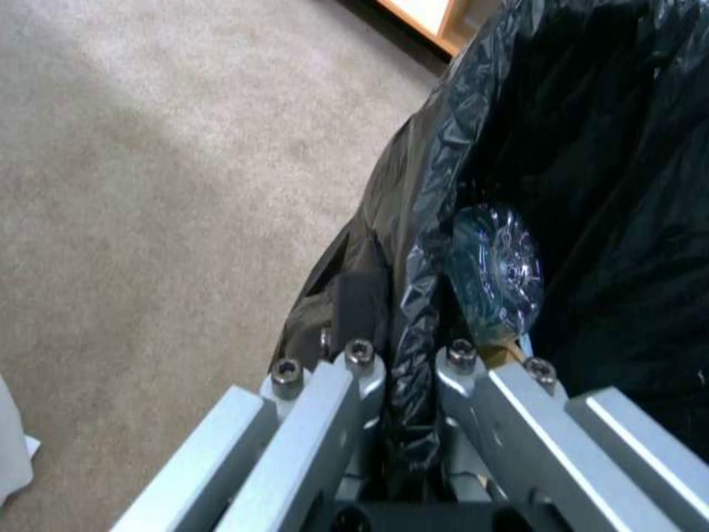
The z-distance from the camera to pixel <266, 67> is 106 cm.
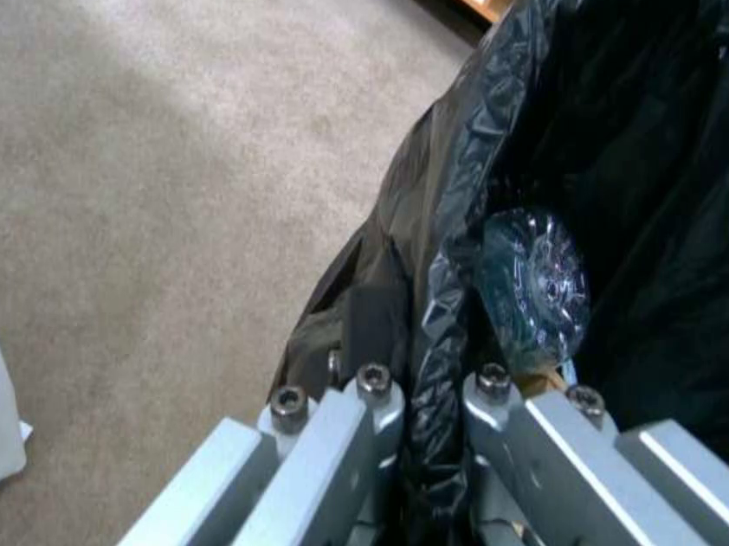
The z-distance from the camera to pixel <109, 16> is 88 cm.
